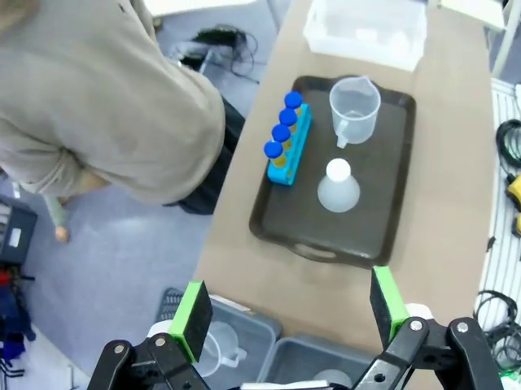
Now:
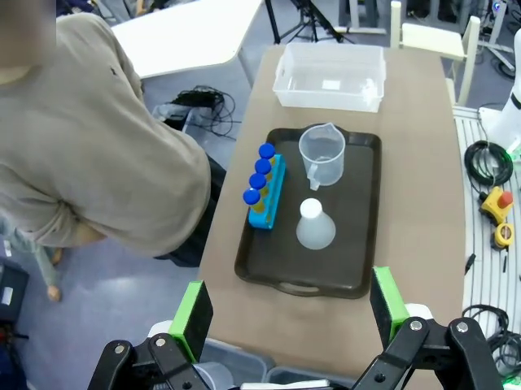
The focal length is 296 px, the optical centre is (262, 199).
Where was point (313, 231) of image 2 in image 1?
[335, 192]
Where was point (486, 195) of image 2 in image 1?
[514, 177]
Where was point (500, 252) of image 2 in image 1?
[519, 239]
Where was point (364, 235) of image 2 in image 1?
[389, 202]
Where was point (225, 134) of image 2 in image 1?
[245, 75]
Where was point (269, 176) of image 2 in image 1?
[293, 128]
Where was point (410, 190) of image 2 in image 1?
[442, 160]
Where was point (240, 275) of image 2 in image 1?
[254, 233]
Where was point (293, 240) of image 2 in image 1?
[313, 199]
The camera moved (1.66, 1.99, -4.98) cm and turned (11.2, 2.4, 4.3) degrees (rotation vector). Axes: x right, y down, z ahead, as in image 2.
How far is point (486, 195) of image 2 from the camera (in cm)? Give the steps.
In image 1: (514, 177)
Lens distortion: too large to triangulate
Depth ≈ 67.3 cm
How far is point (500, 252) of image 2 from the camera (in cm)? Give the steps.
In image 1: (519, 239)
Lens distortion: too large to triangulate
Depth ≈ 61.6 cm
